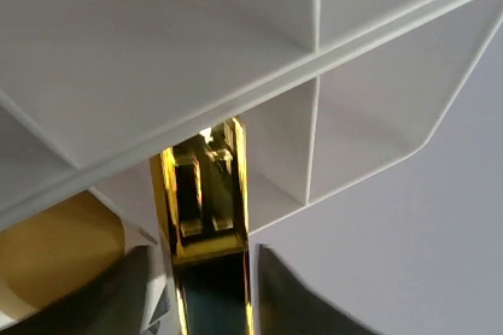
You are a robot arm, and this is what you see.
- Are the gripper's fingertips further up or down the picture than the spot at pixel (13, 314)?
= up
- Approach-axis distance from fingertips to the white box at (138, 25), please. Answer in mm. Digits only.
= 15
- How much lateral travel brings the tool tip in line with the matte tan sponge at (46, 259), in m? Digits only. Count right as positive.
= -0.042
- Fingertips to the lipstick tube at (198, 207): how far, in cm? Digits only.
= 3.1
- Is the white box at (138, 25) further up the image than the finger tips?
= yes
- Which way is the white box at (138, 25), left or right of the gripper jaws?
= left
